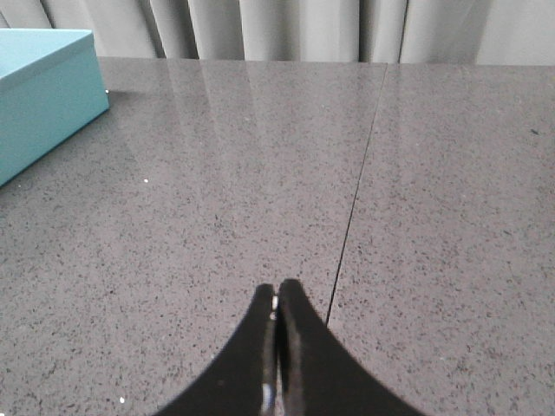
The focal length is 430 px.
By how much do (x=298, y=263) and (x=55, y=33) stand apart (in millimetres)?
460

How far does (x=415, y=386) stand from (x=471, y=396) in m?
0.030

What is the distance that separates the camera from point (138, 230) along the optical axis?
1.241 feet

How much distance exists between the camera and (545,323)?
274 mm

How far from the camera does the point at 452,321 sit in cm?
28.1

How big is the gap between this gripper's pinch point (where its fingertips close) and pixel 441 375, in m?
0.181

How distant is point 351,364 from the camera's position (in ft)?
0.244

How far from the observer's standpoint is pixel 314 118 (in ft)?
1.712

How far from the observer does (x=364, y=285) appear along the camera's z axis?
31.0cm

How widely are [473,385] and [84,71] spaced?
519 millimetres

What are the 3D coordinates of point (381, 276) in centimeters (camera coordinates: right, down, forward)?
(7.8, 5.8, 31.5)

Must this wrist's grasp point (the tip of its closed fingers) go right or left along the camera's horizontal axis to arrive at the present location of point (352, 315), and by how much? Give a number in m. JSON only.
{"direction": "right", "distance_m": 0.050}

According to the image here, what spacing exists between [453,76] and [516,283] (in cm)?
36.6

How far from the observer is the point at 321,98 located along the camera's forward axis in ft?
1.851

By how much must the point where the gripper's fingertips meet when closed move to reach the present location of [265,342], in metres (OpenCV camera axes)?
(-0.005, -0.004, -0.034)

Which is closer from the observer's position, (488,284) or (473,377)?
(473,377)

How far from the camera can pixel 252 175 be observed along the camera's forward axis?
1.422 ft

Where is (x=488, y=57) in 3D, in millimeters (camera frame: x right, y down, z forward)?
(315, -207, 635)

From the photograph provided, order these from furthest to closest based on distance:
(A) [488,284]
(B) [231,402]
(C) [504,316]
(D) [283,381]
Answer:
(A) [488,284] → (C) [504,316] → (D) [283,381] → (B) [231,402]

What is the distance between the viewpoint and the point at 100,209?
40.8cm

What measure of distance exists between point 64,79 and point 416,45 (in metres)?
0.472

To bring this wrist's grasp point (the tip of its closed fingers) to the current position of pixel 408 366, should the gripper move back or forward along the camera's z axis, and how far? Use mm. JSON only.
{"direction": "forward", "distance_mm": 142}

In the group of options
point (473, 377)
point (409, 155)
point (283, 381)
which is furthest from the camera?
point (409, 155)

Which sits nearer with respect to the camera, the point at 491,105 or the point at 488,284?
the point at 488,284

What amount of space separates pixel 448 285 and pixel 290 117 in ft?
0.972

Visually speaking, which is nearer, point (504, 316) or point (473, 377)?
point (473, 377)

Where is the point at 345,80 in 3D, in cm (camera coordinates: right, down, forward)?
(10.0, -16.6, 60.3)
